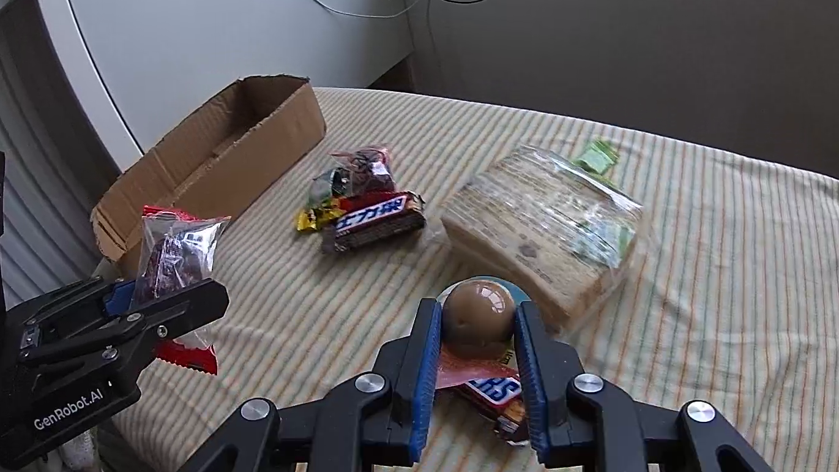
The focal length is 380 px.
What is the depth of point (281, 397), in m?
0.183
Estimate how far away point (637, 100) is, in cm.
65.1
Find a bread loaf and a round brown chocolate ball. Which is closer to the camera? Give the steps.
Bread loaf: pixel (533, 223), depth ≈ 20.9 cm
Round brown chocolate ball: pixel (479, 308), depth ≈ 11.6 cm
Depths: 11.6 < 20.9
Answer: round brown chocolate ball
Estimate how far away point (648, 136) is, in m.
0.307
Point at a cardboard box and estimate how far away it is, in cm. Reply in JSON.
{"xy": [248, 134], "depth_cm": 27.4}
